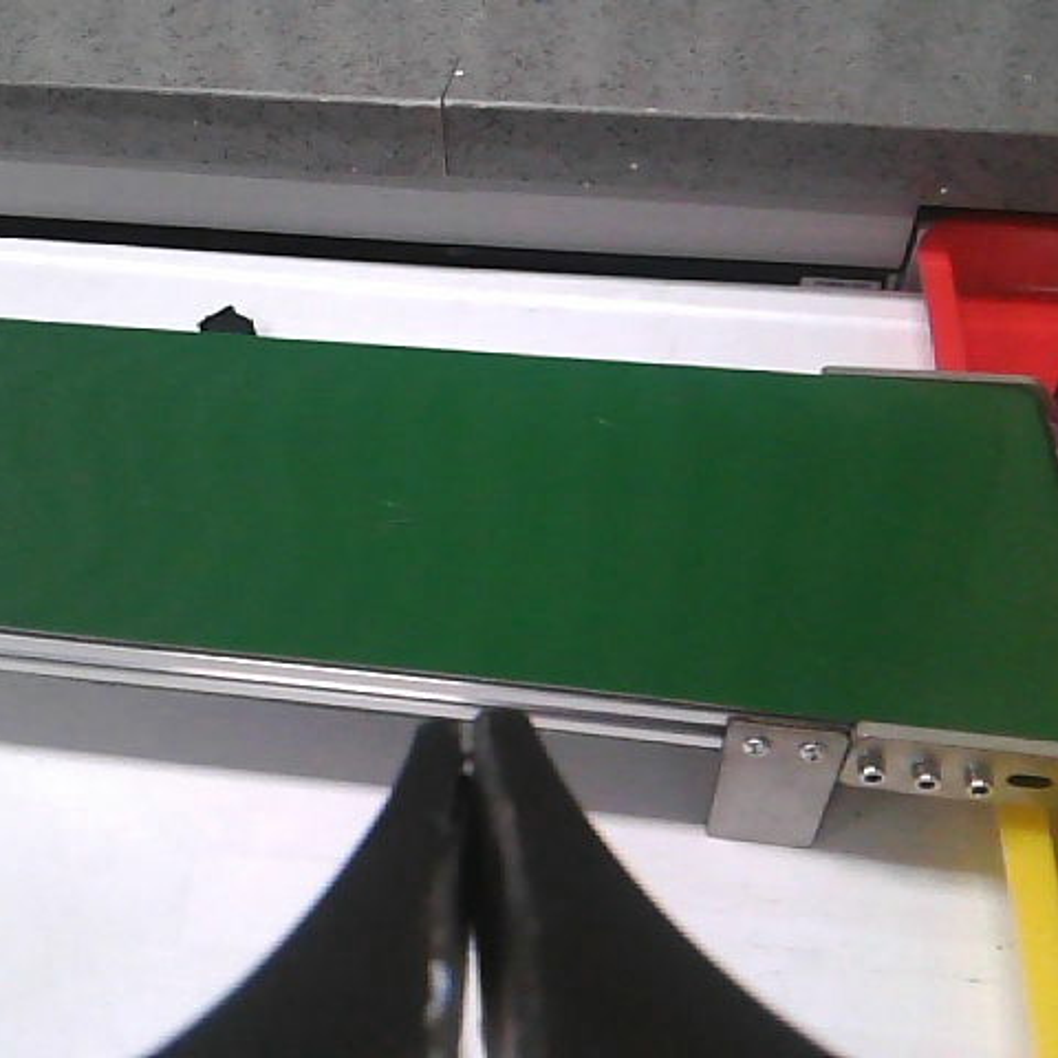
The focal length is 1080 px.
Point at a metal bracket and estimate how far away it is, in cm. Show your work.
Location: (781, 776)
Opposite edges: (719, 772), (829, 794)
Size in the image = √((829 − 719)² + (794 − 772)²) = 112 px
True size ≈ 3.3 cm
Depth = focal length × true size ÷ size in the image = 1080 × 3.3 ÷ 112 = 31.8 cm
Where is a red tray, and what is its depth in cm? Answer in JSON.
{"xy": [1003, 276], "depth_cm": 52.2}
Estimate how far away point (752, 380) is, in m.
0.399
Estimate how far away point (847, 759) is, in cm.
30.9
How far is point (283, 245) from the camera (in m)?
0.594
